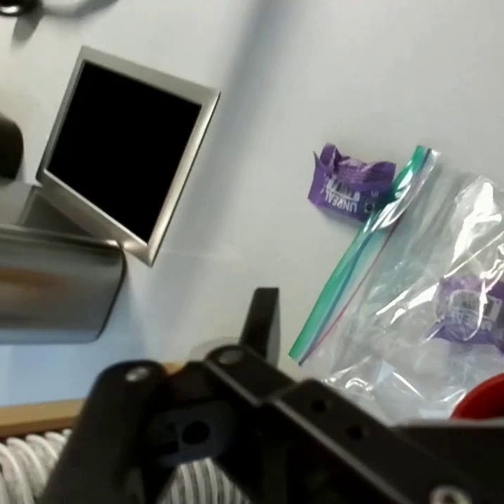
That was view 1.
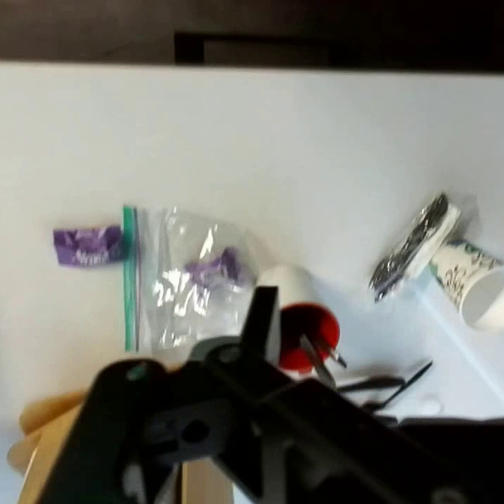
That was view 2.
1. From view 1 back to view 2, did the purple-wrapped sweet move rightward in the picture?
no
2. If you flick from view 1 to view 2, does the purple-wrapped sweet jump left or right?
left
